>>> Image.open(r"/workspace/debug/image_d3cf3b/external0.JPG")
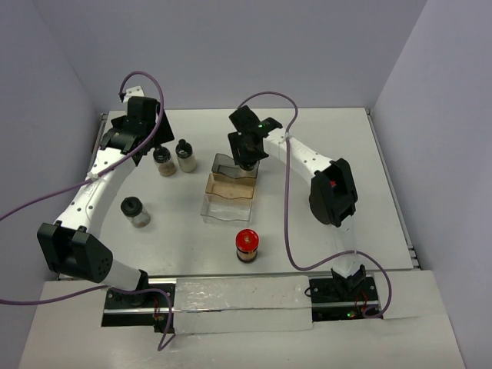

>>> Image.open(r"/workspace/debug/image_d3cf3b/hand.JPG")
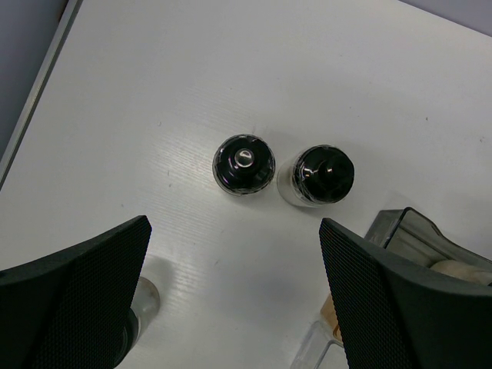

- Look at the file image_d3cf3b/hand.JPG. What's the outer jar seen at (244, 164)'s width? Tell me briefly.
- About 5.7 cm.
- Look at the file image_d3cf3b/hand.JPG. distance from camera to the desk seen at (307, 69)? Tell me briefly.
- Around 39.3 cm.
